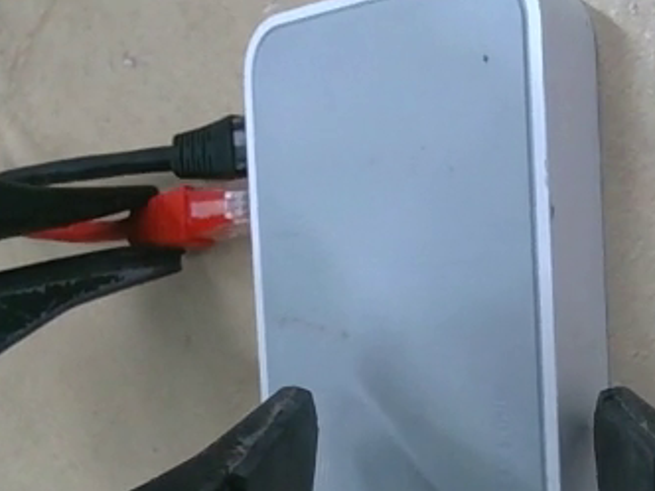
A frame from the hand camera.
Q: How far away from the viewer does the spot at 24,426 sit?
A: About 28.7 cm from the camera.
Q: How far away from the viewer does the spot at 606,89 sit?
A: About 15.5 cm from the camera.
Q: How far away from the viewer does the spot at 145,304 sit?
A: About 24.5 cm from the camera.
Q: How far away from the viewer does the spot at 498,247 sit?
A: About 13.7 cm from the camera.
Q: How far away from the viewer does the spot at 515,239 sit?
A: About 13.5 cm from the camera.
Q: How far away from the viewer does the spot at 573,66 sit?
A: About 14.2 cm from the camera.
